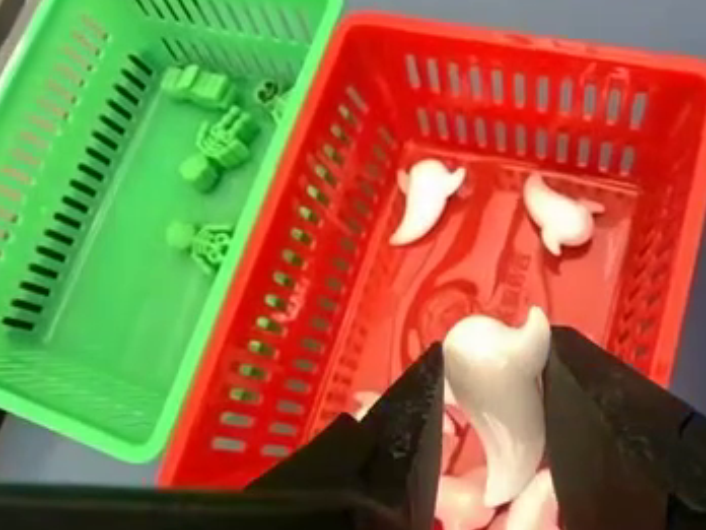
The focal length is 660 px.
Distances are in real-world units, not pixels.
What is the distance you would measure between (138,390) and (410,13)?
17.5 centimetres

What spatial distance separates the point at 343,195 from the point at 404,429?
14.8cm

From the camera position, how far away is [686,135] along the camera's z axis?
6.66 inches

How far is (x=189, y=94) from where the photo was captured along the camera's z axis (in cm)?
26.2

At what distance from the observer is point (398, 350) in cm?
21.9

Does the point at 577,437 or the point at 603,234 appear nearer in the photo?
the point at 577,437

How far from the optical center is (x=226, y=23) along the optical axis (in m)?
0.24

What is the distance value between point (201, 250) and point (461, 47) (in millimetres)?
115

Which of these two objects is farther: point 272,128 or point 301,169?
point 272,128

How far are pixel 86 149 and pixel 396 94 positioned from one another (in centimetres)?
12.5

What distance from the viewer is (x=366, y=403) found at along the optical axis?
77mm

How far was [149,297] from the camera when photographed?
25.1 centimetres

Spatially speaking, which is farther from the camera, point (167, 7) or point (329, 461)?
point (167, 7)

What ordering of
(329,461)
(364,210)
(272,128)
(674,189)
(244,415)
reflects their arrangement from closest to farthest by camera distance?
(329,461), (674,189), (244,415), (364,210), (272,128)

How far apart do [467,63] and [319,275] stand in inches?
3.14

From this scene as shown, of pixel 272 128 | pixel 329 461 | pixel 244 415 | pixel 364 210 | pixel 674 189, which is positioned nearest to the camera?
pixel 329 461

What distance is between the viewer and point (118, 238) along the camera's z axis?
262 millimetres

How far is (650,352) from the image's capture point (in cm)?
15.0

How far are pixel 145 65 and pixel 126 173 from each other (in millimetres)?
45

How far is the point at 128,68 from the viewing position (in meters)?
0.27

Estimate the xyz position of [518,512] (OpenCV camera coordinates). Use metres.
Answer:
(0.047, 0.070, 0.184)

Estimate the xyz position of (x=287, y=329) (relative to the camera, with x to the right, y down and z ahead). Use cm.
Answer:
(-1.9, 2.0, 20.2)

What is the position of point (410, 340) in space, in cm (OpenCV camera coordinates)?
(2.0, 2.5, 21.8)
